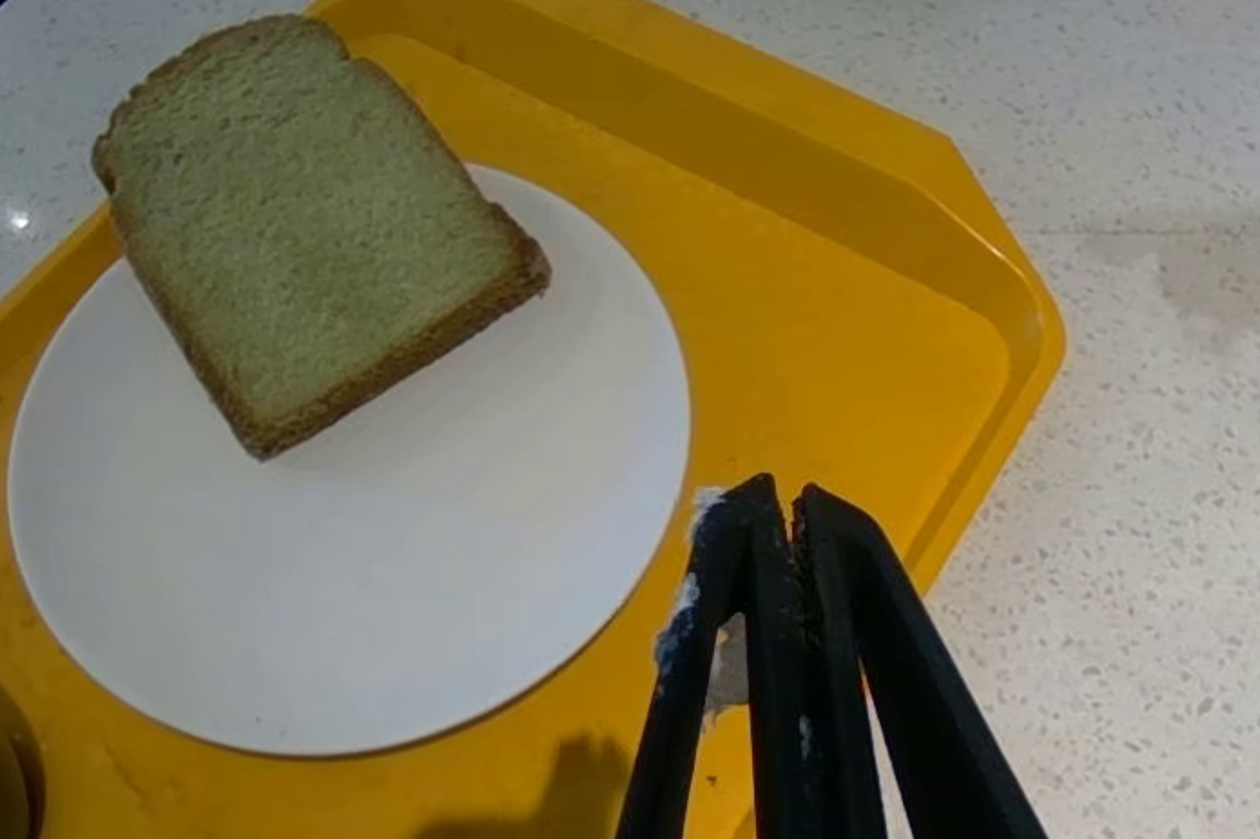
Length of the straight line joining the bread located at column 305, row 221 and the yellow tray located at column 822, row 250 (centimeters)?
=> The direct distance between the bread located at column 305, row 221 and the yellow tray located at column 822, row 250 works out to 16.6 cm.
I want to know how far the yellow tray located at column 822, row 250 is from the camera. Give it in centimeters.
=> The distance from the camera to the yellow tray located at column 822, row 250 is 39.7 cm.
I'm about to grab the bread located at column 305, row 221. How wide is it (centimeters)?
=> The span of the bread located at column 305, row 221 from edge to edge is 10.1 cm.
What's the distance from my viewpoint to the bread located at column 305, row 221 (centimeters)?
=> Relative to the camera, the bread located at column 305, row 221 sits at a depth of 35.9 cm.
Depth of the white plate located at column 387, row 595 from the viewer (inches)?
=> The range from the camera to the white plate located at column 387, row 595 is 13.4 in.
